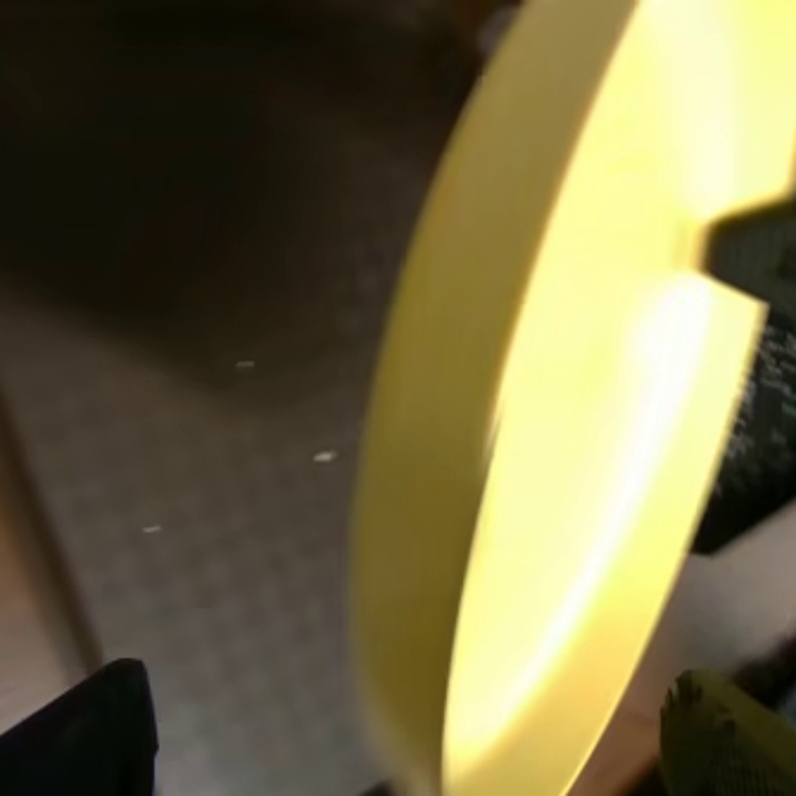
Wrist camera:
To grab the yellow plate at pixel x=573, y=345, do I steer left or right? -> right
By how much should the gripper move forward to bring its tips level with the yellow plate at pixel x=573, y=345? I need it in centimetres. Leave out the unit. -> 12.1
